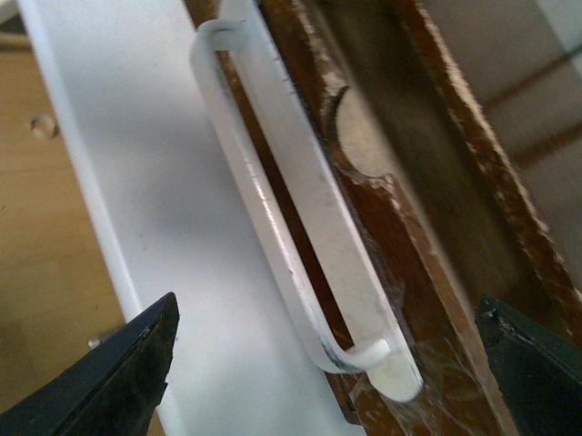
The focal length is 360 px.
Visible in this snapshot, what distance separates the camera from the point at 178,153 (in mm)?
323

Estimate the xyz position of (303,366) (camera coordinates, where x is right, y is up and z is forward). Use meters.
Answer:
(0.010, -0.124, 0.309)

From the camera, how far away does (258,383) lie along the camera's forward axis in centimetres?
28.3

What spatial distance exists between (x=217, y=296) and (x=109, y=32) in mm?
263

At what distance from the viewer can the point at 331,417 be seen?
30.6 cm

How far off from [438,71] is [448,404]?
15.1cm

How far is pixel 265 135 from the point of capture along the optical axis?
17.7 cm

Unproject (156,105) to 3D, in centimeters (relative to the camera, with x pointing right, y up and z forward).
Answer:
(-12.3, 10.6, 32.9)

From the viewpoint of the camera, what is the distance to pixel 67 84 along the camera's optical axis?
11.50 inches

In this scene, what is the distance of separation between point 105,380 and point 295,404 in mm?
258

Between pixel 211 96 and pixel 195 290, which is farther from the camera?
pixel 195 290

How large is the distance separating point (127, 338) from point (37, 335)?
982 millimetres

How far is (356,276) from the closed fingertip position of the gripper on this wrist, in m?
0.058

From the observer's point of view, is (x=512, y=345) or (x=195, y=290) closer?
(x=512, y=345)

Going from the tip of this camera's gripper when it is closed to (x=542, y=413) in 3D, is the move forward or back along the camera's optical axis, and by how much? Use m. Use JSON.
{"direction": "back", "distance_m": 0.022}

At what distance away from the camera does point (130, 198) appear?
0.930 feet

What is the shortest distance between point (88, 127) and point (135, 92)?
0.192ft

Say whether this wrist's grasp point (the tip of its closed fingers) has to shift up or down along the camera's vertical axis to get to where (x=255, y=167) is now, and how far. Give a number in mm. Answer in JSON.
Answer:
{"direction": "up", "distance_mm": 45}

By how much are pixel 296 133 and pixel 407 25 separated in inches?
3.41

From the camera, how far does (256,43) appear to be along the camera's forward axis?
6.69 inches

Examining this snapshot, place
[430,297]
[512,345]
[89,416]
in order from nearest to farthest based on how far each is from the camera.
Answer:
[89,416]
[512,345]
[430,297]

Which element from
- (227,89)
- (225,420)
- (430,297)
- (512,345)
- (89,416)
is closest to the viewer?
(89,416)

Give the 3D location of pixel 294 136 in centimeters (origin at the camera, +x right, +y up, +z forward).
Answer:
(0.1, 3.9, 16.3)

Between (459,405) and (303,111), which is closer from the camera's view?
(459,405)

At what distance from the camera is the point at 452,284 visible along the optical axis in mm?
140

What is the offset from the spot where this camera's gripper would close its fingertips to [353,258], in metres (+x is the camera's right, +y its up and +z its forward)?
(0.018, 0.007, 0.054)

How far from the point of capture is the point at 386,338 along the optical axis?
5.89 inches
